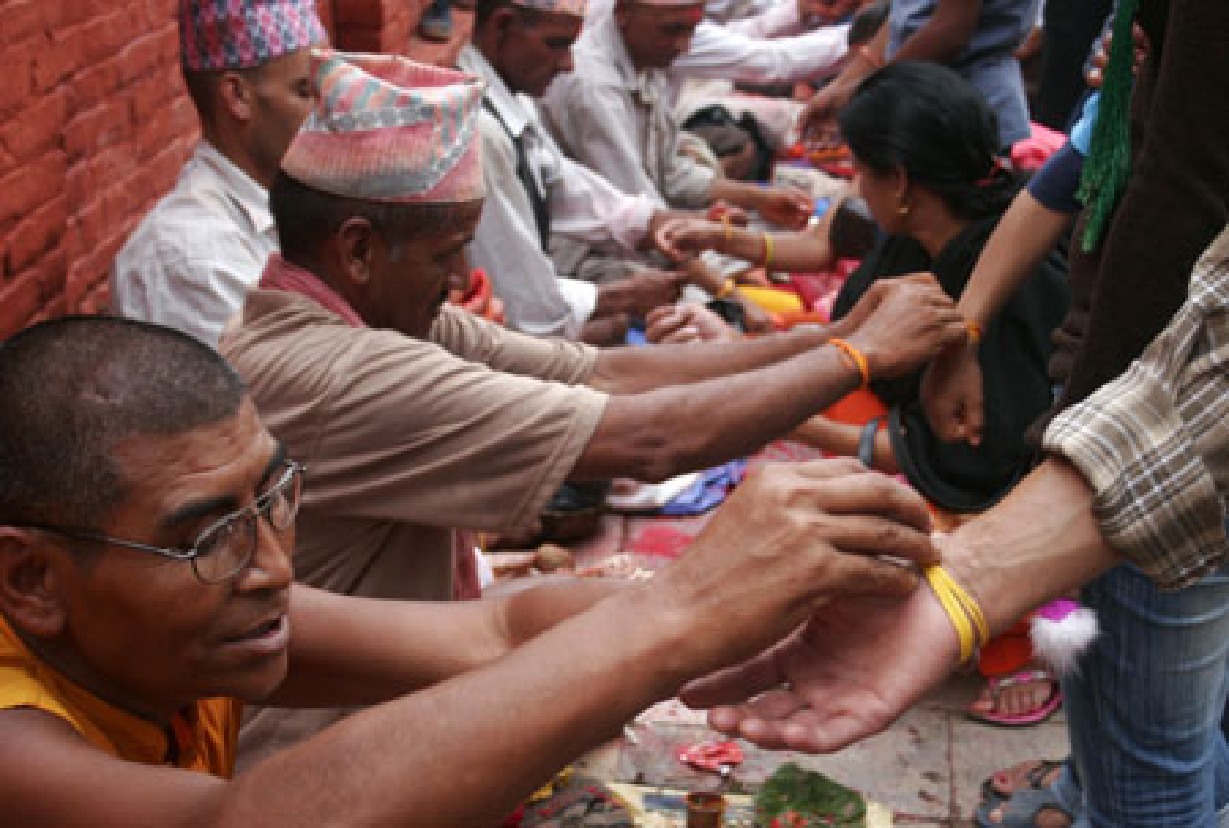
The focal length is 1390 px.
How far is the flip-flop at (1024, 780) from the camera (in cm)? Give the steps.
Edges: (981, 789), (1066, 765)
True span ≈ 23.0 cm
Apparent span = √((1066 - 981)² + (789 - 765)²) = 88 px
Distance = focal length × true span / apparent span = 1390 × 23.0 / 88 = 363.3 cm
